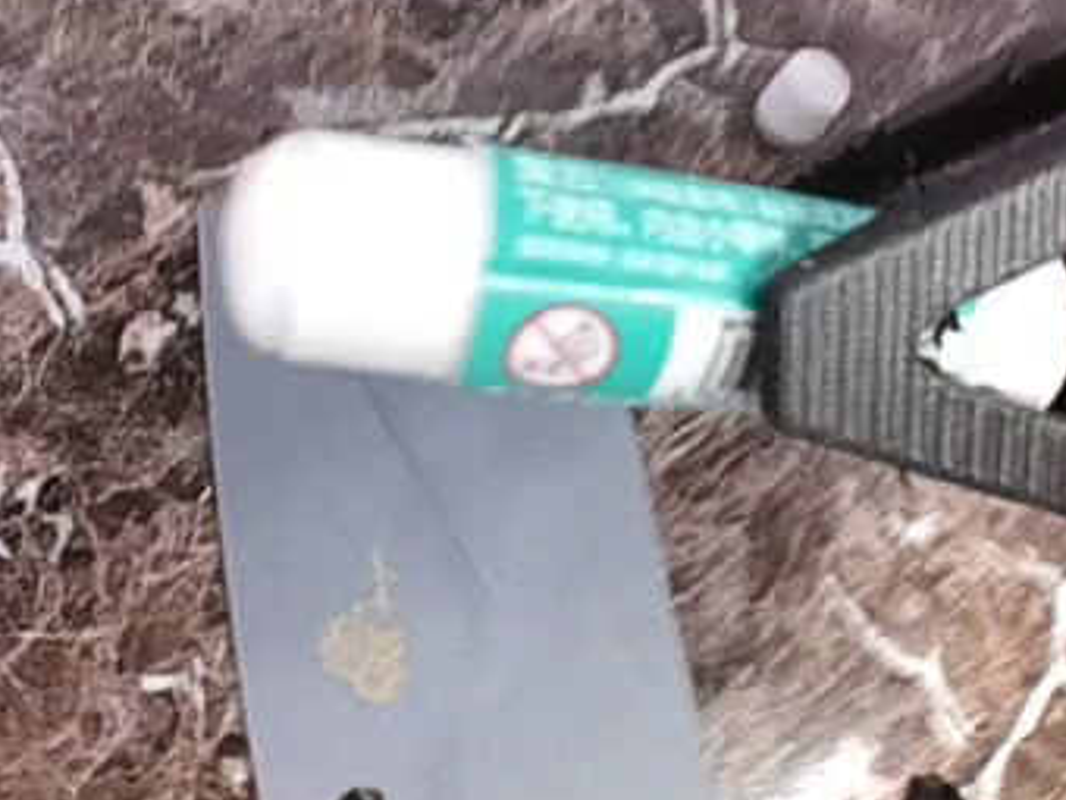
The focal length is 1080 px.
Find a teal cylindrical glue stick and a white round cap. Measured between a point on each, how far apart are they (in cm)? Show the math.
Teal cylindrical glue stick: at (484, 268), depth ≈ 9.0 cm
White round cap: at (352, 236), depth ≈ 8.7 cm
Difference across the image ≈ 1.1 cm
Depth difference = 9.0 − 8.7 = 0.3 cm
Straight-line distance = √(difference across the image² + depth difference²) = √(1.1² + 0.3²) = 1.1 cm
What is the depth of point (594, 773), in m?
0.242
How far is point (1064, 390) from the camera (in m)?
0.129
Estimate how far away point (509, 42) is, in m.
0.329
